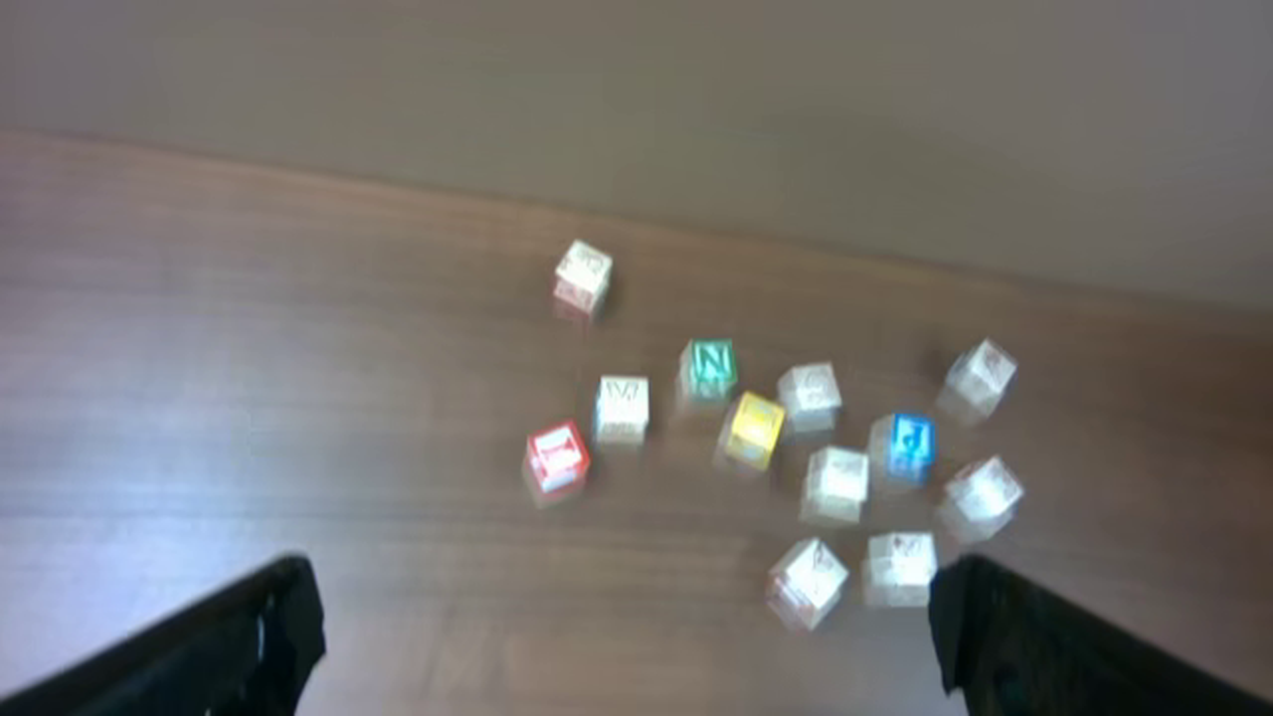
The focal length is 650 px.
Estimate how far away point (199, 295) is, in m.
0.419
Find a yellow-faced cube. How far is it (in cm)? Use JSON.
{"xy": [752, 430], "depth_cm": 41.5}
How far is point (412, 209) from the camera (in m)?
0.470
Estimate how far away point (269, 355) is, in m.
0.412
